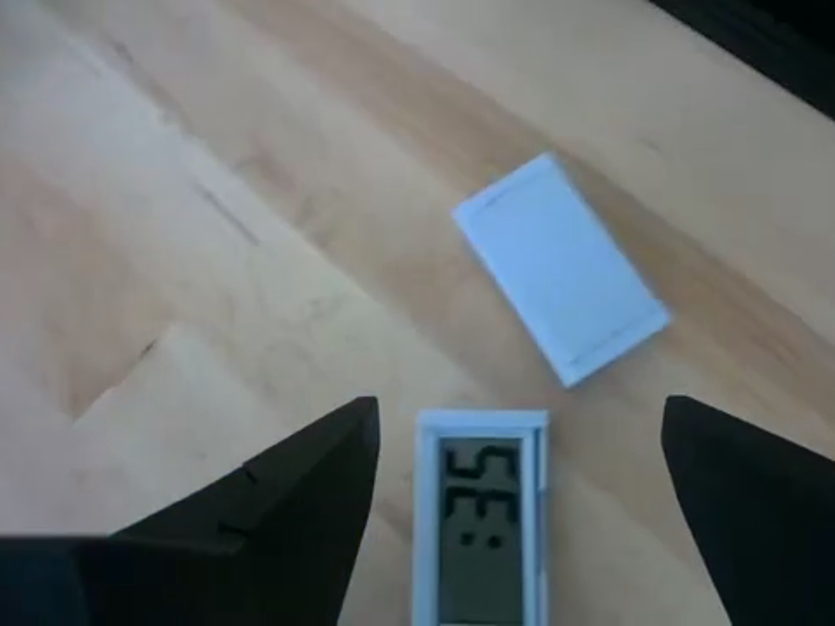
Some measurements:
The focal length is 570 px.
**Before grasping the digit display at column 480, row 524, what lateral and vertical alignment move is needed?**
1 cm left, 4 cm down.

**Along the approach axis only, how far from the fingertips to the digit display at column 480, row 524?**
~2 cm.

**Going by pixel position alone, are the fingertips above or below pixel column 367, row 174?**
Below.

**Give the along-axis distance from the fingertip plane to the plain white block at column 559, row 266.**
~5 cm.

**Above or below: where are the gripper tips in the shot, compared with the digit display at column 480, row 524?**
Above.

